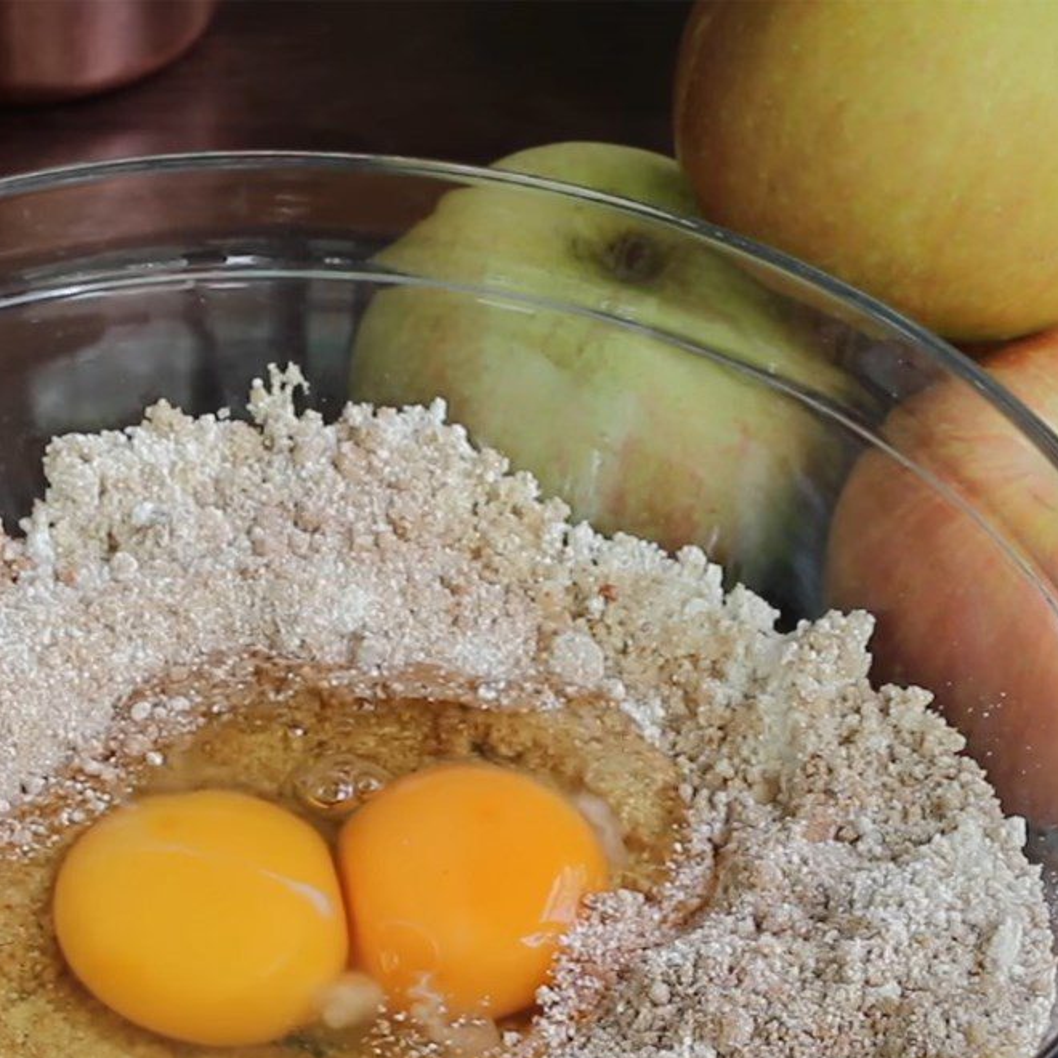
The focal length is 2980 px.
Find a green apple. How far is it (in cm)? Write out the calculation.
Location: (616, 359)
Endpoints: (419, 225), (823, 513)
Apparent span = √((823 − 419)² + (513 − 225)²) = 496 px
Physical span ≈ 7.5 cm
Distance = focal length × physical span ÷ apparent span = 2980 × 7.5 ÷ 496 = 45.1 cm
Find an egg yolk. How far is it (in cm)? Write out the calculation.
Location: (204, 917)
Endpoints: (56, 882), (345, 949)
Apparent span = √((345 − 56)² + (949 − 882)²) = 297 px
Physical span ≈ 4.0 cm
Distance = focal length × physical span ÷ apparent span = 2980 × 4.0 ÷ 297 = 40.1 cm
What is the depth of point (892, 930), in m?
0.392
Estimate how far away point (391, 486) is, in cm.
44.8
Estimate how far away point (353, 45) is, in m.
0.565
